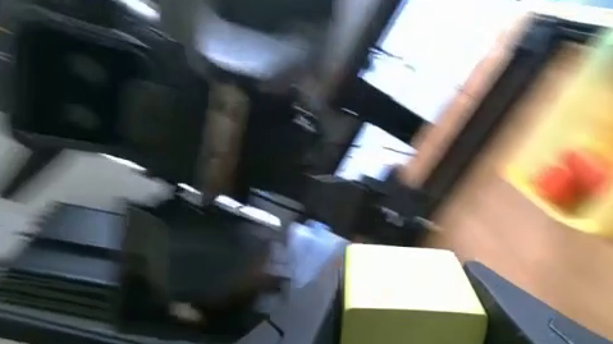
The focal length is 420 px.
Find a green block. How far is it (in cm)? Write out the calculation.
Pixel: (412, 324)
Opposite edges: (341, 329), (483, 339)
Size in the image = √((483 - 341)² + (339 - 329)²) = 142 px
Physical size ≈ 2.9 cm
Distance from the camera = focal length × physical size / size in the image = 420 × 2.9 / 142 = 8.6 cm
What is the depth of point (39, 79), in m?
0.220
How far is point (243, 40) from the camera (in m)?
0.170
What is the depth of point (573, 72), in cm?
52.7
